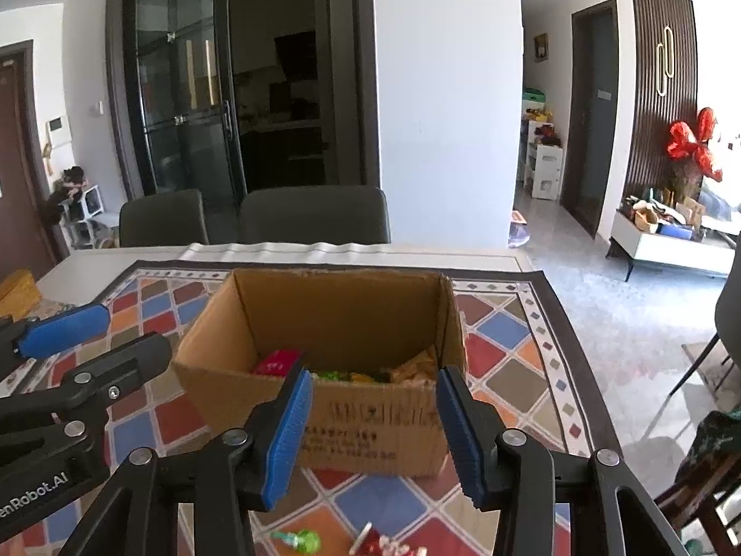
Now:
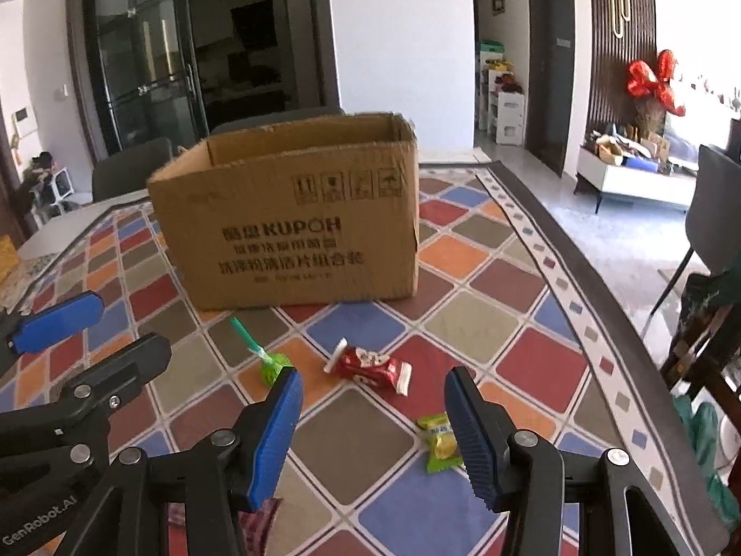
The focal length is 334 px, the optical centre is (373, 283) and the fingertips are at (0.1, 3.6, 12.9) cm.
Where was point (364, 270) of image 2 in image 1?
[395, 462]
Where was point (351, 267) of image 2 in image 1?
[383, 460]
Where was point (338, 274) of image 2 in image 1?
[369, 461]
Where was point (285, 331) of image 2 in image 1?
[314, 497]
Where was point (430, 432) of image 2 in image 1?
out of view
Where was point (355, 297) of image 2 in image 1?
[383, 473]
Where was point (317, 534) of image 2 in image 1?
out of view
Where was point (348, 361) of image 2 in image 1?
[371, 549]
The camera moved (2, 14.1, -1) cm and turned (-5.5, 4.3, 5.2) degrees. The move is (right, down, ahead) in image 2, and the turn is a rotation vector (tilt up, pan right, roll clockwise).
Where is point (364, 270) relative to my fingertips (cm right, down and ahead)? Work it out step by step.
In image 1: (395, 462)
Lens distortion: too large to triangulate
Estimated depth: about 28.9 cm
Right of the camera = (x - centre x) * depth / focal length = (364 - 373) * 28.9 / 334 = -0.8 cm
Down from the camera = (y - centre y) * depth / focal length = (270 - 283) * 28.9 / 334 = -1.1 cm
Offset = (right, down, depth) - fingertips = (-0.8, -1.1, 28.9) - (0.1, 3.6, 12.9) = (-0.9, -4.7, 16.0) cm
Is that point where the fingertips would close? no
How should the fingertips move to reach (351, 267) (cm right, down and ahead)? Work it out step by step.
In image 1: (383, 460)
Lens distortion: too large to triangulate
Estimated depth: about 28.7 cm
Right of the camera = (x - centre x) * depth / focal length = (351 - 373) * 28.7 / 334 = -1.9 cm
Down from the camera = (y - centre y) * depth / focal length = (267 - 283) * 28.7 / 334 = -1.4 cm
Offset = (right, down, depth) - fingertips = (-1.9, -1.4, 28.7) - (0.1, 3.6, 12.9) = (-2.0, -5.0, 15.8) cm
Is that point where the fingertips would close? no
